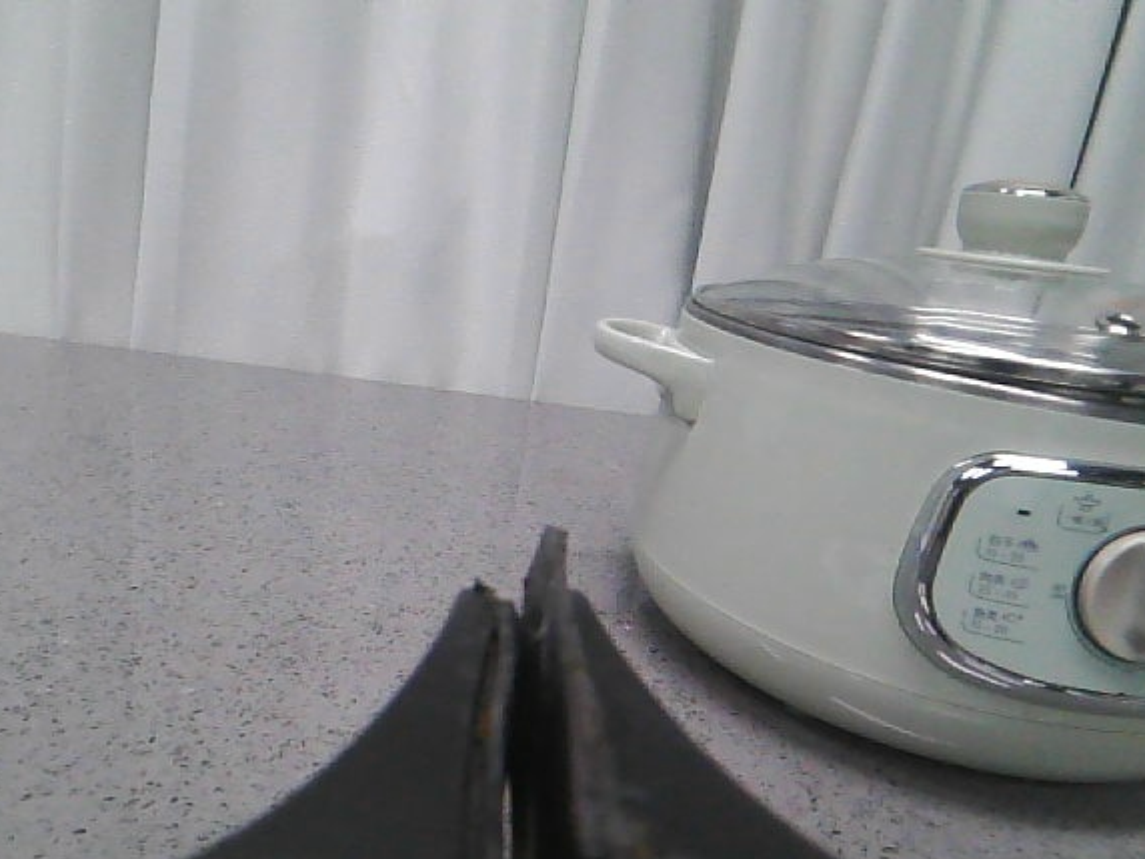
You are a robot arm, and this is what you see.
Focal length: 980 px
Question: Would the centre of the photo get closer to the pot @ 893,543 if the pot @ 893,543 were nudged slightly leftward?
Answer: yes

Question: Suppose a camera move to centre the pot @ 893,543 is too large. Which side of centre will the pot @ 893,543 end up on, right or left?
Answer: left

